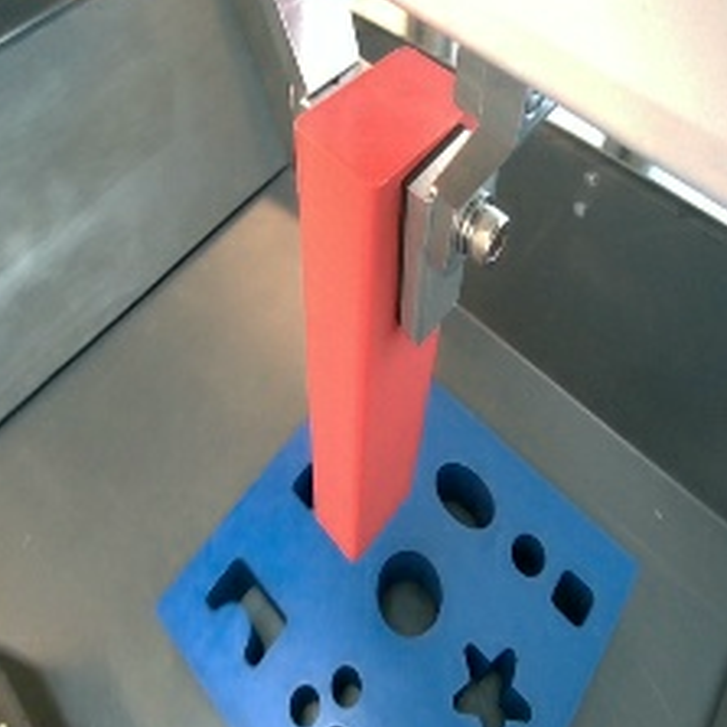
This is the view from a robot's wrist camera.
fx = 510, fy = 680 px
What's the z-distance of the surface at 392,418 from the camera? Answer: 17.2 centimeters.
Where along the depth axis is the bar near 373,317, counting from the camera? Answer: 13.1 centimeters.
What is the depth value of the surface at 630,259? Answer: 37.4 centimeters.
Which has the lower depth value, the surface at 66,526 or the surface at 699,249? Answer: The surface at 699,249.
What's the length of the vector from the bar near 373,317 to the surface at 702,653? Answer: 35.9 centimeters.
Find the distance between the surface at 151,653 and the camera. Answer: 36.2 centimeters.
What distance separates the surface at 702,653 from the camera? Answer: 35.1 centimeters.
